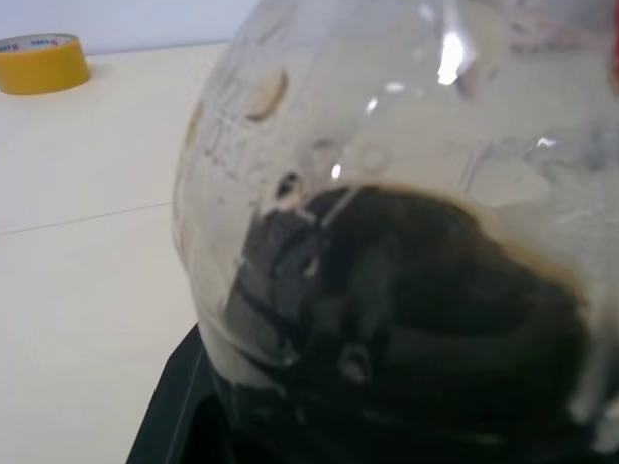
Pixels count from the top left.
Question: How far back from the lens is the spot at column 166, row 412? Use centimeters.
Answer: 6.2 centimeters

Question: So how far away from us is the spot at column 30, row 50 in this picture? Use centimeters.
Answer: 40.8 centimeters

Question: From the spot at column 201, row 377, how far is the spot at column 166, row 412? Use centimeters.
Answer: 0.7 centimeters

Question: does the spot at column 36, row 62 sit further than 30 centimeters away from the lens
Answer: Yes

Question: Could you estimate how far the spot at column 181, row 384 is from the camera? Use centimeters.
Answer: 6.3 centimeters

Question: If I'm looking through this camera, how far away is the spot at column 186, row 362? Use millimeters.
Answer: 68 millimeters

